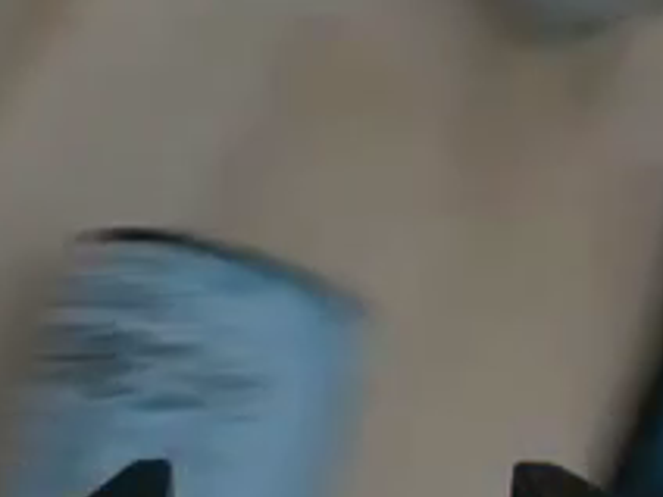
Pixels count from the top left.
Question: How far away does the spot at <514, 179> sit from the point where this was shot, in cm? Round it. Format: JSON
Answer: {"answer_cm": 29}

Question: How far away does the can at pixel <198, 404> sit from the point where this was shot, in cm? Round it. Format: JSON
Answer: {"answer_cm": 17}

Question: How far away does the spot at <445, 195> sit from the point where this was shot, in cm? Round it. Format: JSON
Answer: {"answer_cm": 27}

Question: How far away does the spot at <60, 354> sit from the point where this was shot, in cm? Round it. Format: JSON
Answer: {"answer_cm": 18}

Question: How far away does the spot at <614, 204> sit from the point where this was shot, in cm? Round it. Format: JSON
Answer: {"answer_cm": 31}

